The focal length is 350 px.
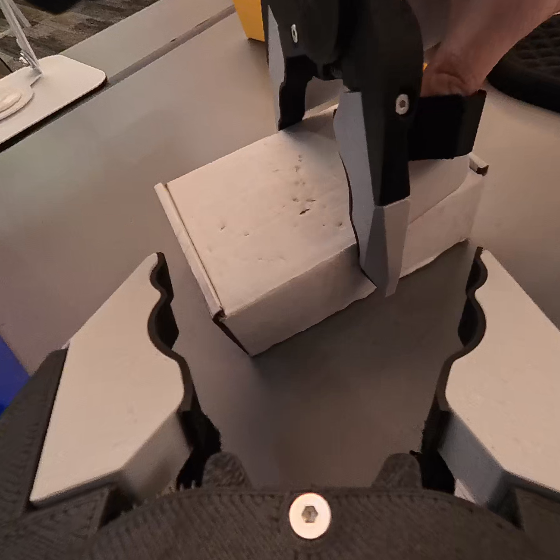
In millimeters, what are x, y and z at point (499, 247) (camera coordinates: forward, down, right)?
(198, -21, 137)

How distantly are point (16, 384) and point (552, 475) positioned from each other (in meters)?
0.226

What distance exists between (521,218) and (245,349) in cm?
18.9

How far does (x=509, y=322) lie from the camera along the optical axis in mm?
83

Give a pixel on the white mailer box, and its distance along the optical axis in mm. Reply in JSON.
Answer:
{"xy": [265, 232], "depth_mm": 176}

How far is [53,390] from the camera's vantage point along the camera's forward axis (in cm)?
8.1

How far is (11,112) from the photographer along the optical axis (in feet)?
1.434

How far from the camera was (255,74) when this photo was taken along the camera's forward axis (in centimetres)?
38.3

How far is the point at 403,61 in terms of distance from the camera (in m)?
0.097

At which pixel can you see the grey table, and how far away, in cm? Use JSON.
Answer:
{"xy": [64, 196], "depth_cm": 33.1}

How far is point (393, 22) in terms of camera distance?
93 mm

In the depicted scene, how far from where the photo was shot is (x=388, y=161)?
11.5 centimetres

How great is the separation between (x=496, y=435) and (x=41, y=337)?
26.7 centimetres

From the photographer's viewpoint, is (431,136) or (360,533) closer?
(360,533)

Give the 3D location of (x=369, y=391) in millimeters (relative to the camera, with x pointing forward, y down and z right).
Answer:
(174, 56, 47)

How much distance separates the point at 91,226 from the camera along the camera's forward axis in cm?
30.0

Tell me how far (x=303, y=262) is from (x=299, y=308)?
28 millimetres
